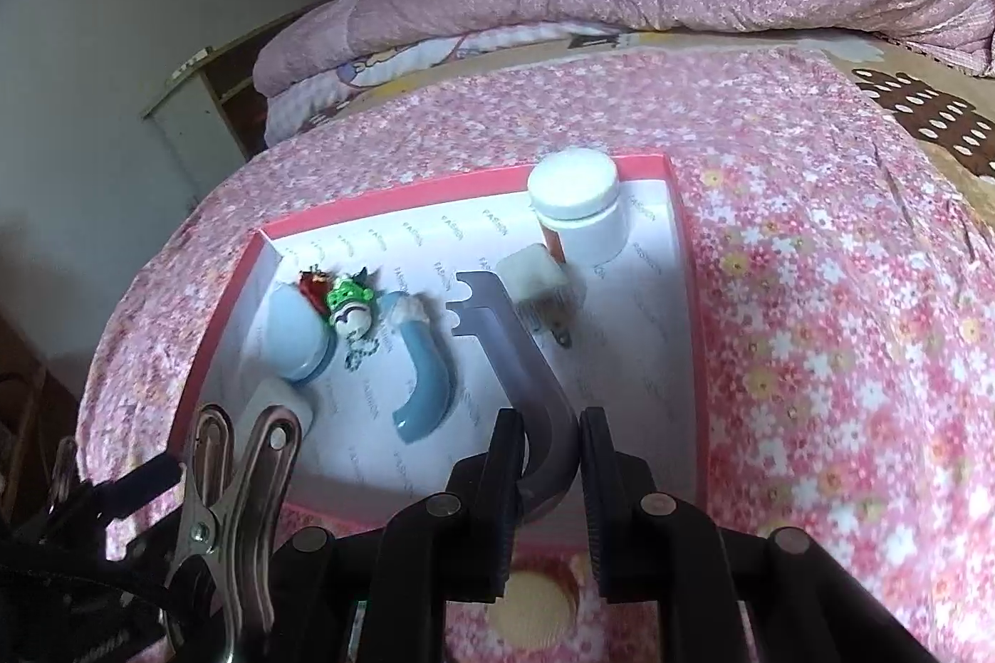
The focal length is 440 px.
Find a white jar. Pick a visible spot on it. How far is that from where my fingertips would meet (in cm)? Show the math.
Where the fingertips would meet: at (558, 430), depth ≈ 12.9 cm
White jar: at (575, 185), depth ≈ 18.2 cm
Forward = object depth - fingertip depth = 18.2 - 12.9 = 5.3 cm
Right of the fingertips ≈ 0.7 cm
Down from the fingertips ≈ -8.9 cm
Straight-line distance = sqrt(forward^2 + right^2 + down^2) = sqrt(5.3^2 + 0.7^2 + (-8.9)^2) = 10.4 cm
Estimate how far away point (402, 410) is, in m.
0.169
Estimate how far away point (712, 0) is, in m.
0.470
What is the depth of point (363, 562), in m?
0.064
